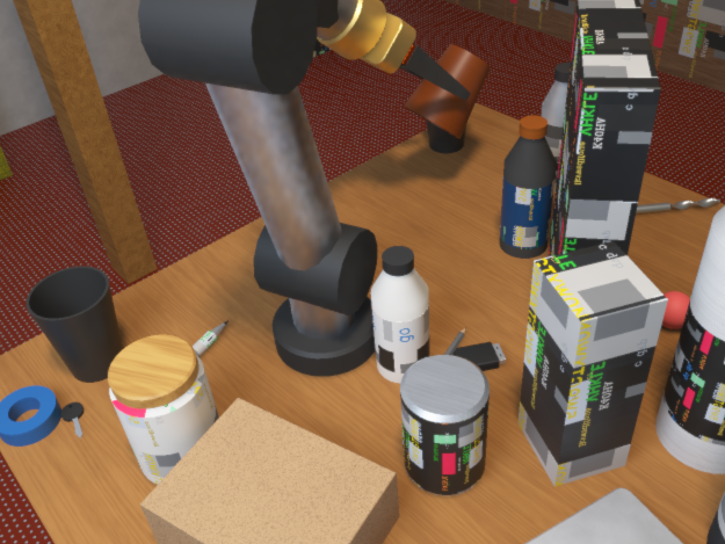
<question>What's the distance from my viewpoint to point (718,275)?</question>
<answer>about 55.7 cm</answer>
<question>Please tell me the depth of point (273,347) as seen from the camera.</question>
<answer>about 82.4 cm</answer>
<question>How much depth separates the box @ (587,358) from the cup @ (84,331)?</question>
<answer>about 17.9 cm</answer>
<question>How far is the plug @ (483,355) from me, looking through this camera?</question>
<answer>about 77.7 cm</answer>
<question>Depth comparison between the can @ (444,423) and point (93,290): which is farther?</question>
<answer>point (93,290)</answer>
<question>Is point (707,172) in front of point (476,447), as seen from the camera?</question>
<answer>no</answer>
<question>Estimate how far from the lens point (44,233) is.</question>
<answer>about 253.5 cm</answer>
